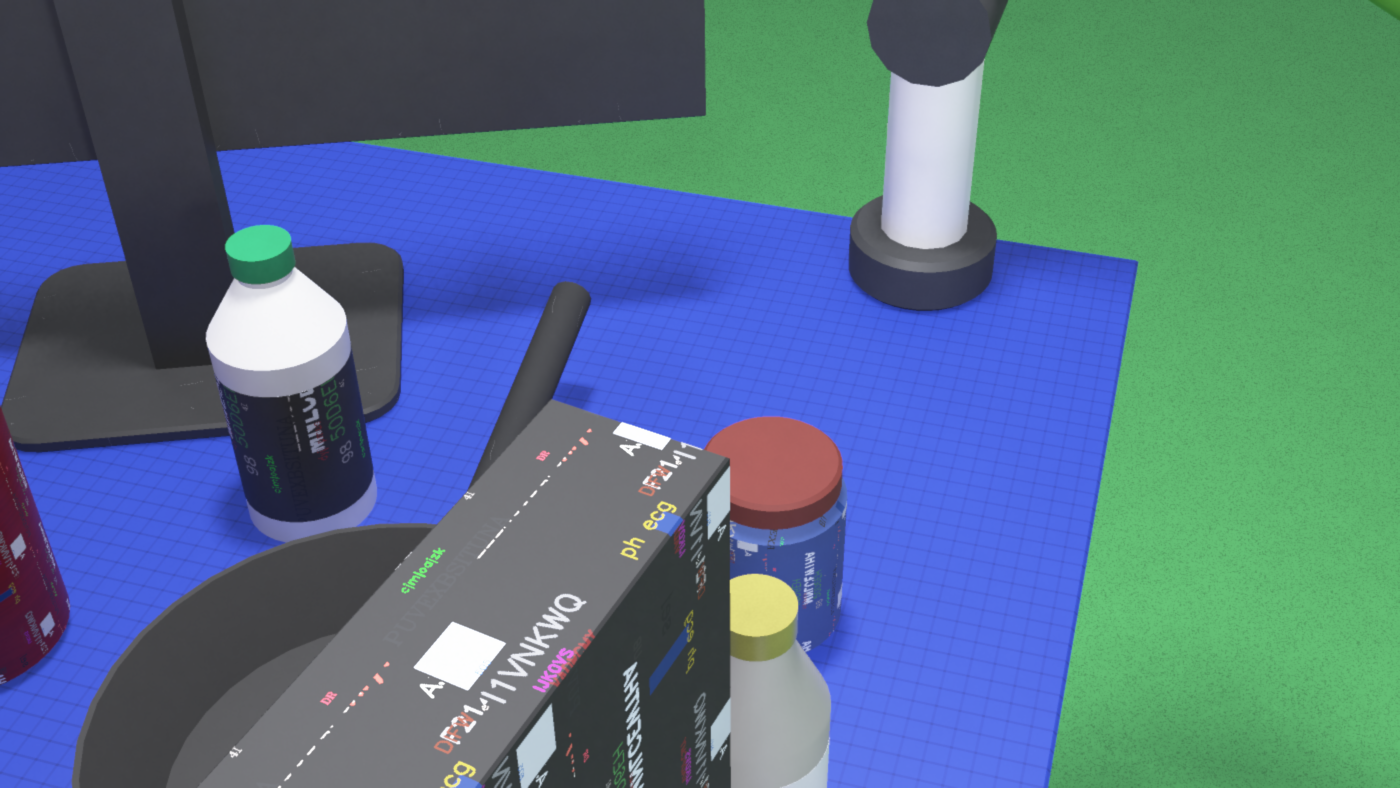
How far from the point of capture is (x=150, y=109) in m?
0.858

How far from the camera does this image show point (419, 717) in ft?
1.271

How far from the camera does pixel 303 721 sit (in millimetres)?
387

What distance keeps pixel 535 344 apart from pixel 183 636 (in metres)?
0.231

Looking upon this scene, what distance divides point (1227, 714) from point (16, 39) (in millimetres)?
1217

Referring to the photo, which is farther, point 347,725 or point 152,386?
point 152,386

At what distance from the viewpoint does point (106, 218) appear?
1099 mm

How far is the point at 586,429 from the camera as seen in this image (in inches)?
18.31

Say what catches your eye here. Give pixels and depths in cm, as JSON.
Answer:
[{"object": "monitor", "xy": [269, 92], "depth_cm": 88.9}]

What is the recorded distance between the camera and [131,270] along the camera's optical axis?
916 mm

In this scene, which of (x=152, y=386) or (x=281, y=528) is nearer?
(x=281, y=528)

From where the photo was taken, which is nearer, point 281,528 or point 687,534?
point 687,534

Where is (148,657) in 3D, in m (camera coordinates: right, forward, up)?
(-0.246, 0.754, -0.118)

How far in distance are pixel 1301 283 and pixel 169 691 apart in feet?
5.605

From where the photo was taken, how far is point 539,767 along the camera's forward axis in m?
0.399

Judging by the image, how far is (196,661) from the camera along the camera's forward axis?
30.41 inches

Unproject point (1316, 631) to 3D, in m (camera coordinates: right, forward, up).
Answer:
(0.609, 1.670, -0.235)

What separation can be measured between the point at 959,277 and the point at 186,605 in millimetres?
476
